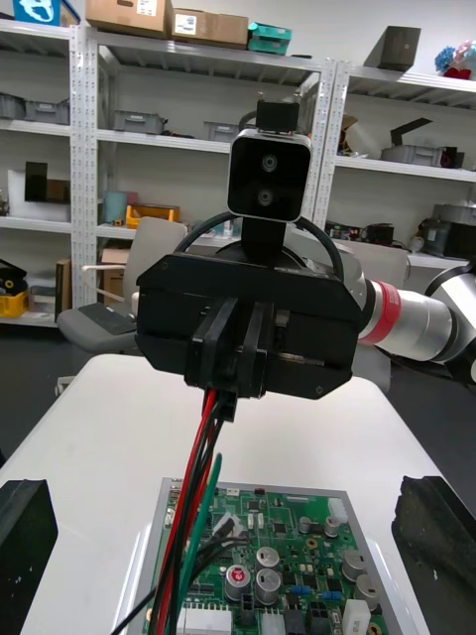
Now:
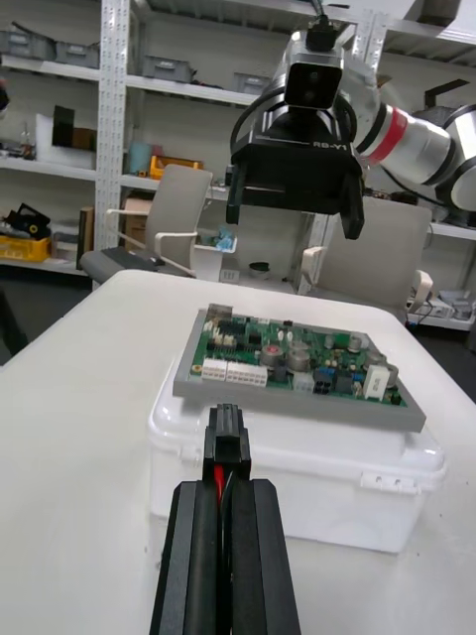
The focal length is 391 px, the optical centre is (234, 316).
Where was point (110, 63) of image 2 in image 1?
[80, 118]
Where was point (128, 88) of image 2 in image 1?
[99, 142]
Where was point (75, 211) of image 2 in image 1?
[52, 262]
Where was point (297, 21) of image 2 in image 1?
[263, 70]
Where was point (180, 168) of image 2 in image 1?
[155, 221]
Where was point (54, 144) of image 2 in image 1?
[27, 199]
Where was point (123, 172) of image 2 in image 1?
[98, 222]
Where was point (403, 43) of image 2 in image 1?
[366, 85]
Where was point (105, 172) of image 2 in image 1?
[80, 224]
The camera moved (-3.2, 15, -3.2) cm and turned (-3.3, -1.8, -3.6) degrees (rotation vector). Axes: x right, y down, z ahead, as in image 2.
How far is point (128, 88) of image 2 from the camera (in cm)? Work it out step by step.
In image 1: (99, 142)
Lens distortion: small
Corrected for the turn = (99, 142) rotated by (3.3, 1.8, 3.6) degrees = (121, 108)
Parallax in y = 108 − 88 = 20 px
Pixels from centre = 108 − 316 = -208 px
Depth = (focal length × move down − pixels from centre × move ahead) / parallax = (391 × 15 − (-208) × (-3.2)) / 20 = (5865 − 665.6) / 20 = 5199.4 / 20 = 260.0 cm
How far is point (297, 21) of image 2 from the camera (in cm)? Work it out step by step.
In image 1: (263, 70)
Lens distortion: too large to triangulate
Estimated depth ≈ 238.1 cm
